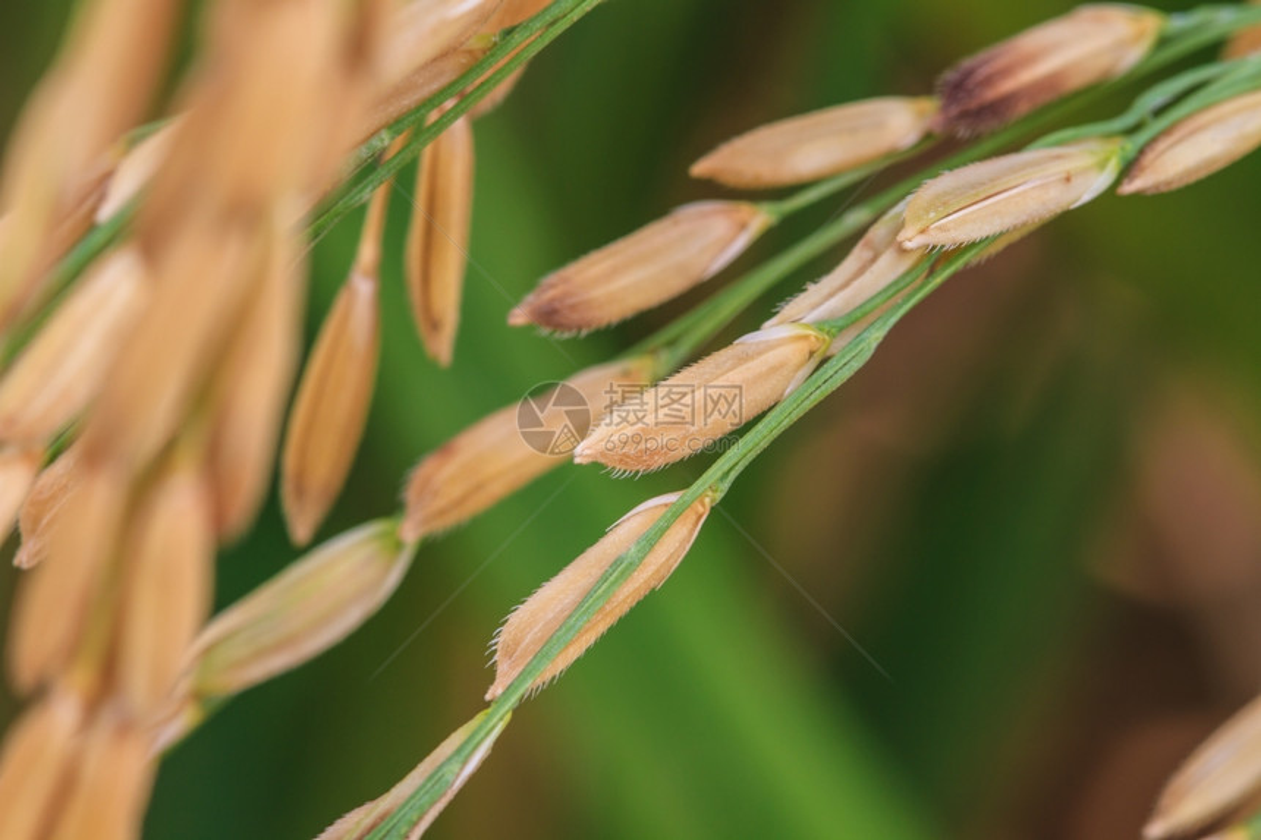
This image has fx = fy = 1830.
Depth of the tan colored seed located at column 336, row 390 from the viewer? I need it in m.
0.052 meters
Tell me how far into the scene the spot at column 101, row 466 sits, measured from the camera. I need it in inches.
1.3 inches
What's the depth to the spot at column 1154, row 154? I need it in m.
0.049 meters
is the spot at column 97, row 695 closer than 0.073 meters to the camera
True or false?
true
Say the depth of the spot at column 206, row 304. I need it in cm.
3.3 centimeters
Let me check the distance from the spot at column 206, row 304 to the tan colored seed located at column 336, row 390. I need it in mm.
19 millimeters
